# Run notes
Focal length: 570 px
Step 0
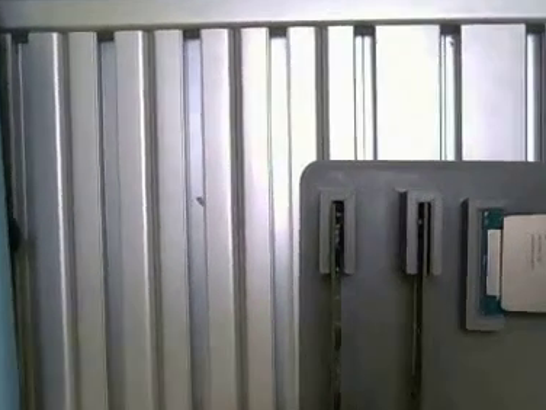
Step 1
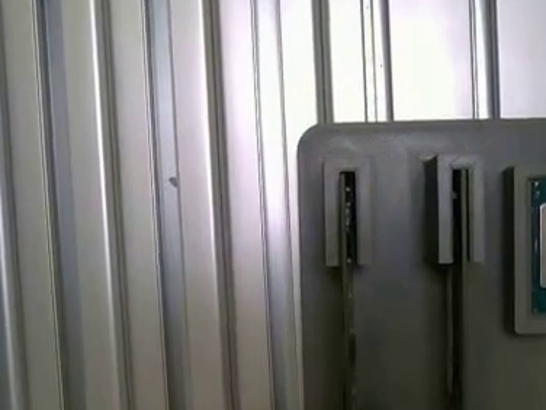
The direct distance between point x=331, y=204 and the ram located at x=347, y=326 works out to 0.04 m.
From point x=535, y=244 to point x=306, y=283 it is 0.08 m.
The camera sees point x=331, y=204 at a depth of 0.19 m.
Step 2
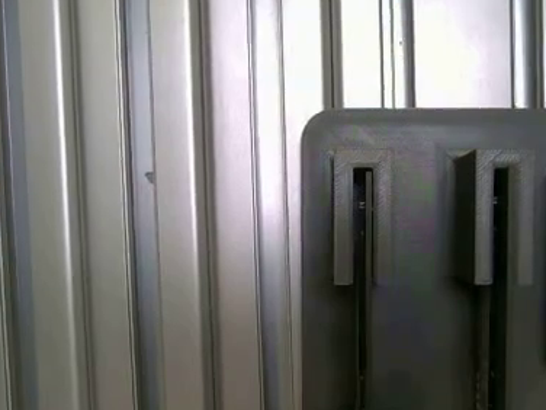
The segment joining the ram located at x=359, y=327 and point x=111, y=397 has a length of 0.08 m.
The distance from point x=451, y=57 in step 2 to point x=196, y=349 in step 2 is 0.12 m.
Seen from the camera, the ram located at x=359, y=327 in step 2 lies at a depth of 0.16 m.
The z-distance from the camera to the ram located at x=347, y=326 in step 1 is 0.20 m.
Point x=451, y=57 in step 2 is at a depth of 0.17 m.
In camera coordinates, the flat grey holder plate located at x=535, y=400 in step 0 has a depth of 0.24 m.
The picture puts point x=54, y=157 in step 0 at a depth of 0.27 m.
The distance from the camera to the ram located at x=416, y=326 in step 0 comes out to 0.25 m.
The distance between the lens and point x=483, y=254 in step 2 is 0.14 m.
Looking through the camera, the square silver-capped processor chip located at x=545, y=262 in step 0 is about 0.23 m away.
